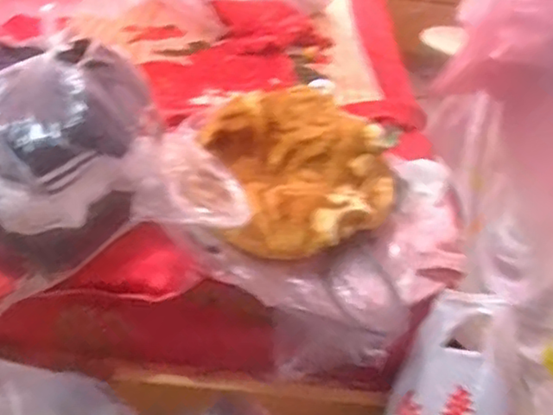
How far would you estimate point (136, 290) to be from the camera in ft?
2.546

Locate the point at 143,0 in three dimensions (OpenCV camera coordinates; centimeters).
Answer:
(-30.2, -47.0, 141.7)

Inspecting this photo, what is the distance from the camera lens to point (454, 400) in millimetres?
715

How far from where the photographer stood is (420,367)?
75.0 centimetres

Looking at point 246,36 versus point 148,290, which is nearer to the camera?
point 148,290

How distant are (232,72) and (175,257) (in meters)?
0.550

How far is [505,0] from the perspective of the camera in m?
1.271

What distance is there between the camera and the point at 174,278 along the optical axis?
770mm

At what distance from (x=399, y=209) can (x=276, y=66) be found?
52.0 cm

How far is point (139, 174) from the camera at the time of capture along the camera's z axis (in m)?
0.741

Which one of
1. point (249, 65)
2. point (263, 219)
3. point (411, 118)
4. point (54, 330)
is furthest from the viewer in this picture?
point (411, 118)

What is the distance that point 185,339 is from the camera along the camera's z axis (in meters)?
0.862

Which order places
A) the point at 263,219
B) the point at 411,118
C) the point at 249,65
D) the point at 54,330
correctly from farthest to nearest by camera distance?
the point at 411,118, the point at 249,65, the point at 54,330, the point at 263,219

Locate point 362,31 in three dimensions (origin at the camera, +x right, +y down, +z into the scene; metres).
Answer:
(0.204, -0.417, 1.482)

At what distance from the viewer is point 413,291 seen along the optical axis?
770 millimetres

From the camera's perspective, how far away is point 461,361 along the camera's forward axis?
0.728 meters

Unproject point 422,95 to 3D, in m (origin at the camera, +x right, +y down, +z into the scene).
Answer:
(0.331, -0.254, 1.421)

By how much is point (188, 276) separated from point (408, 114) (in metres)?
0.808

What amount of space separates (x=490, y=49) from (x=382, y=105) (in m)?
0.256

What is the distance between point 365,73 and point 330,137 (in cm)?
31.8

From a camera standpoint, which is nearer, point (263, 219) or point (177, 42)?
point (263, 219)

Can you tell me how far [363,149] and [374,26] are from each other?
0.802 meters
